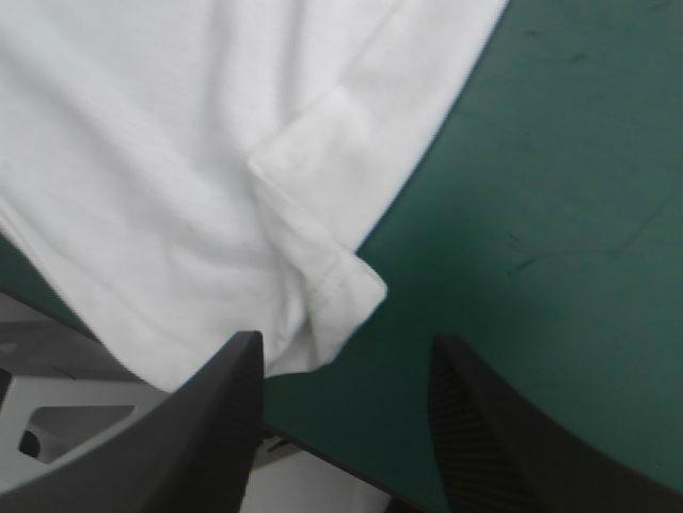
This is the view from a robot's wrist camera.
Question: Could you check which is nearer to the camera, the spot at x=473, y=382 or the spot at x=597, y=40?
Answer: The spot at x=473, y=382, it seems.

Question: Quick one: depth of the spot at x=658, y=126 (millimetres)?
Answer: That's 185 mm.

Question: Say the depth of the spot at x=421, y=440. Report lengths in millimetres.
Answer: 203 mm.

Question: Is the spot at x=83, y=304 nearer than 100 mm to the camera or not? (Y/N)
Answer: N.

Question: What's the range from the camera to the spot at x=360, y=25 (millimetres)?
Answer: I'd say 199 mm.

